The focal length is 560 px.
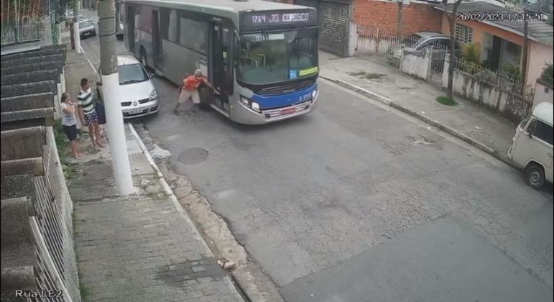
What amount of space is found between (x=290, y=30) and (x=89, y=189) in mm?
5856

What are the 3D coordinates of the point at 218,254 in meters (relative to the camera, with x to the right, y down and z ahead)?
(-0.90, 1.61, 8.65)

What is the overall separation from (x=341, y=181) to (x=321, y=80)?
29.2 ft

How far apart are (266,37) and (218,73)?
1.82m

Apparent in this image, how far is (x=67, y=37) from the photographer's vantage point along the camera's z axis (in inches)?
1086

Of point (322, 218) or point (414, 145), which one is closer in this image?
point (322, 218)

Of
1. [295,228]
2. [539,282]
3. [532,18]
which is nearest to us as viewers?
[539,282]

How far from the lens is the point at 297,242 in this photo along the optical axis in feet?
29.0

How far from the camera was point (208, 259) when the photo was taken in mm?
8328

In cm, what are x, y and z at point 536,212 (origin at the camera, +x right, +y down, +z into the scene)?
(110, 26, 236)

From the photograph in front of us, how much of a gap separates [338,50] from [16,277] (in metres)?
21.4

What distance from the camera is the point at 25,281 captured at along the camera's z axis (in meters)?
3.69

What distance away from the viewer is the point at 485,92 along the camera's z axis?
1550 centimetres

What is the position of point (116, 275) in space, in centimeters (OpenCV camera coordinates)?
(-223, 174, 777)

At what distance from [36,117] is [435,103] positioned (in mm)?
12673

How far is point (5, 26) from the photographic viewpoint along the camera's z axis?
37.1 ft

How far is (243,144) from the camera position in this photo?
1298cm

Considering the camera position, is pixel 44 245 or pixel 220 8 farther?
pixel 220 8

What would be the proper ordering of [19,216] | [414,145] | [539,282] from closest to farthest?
[19,216], [539,282], [414,145]

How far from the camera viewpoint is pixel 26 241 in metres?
4.11

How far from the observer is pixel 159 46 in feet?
60.3

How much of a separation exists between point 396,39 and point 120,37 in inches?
603
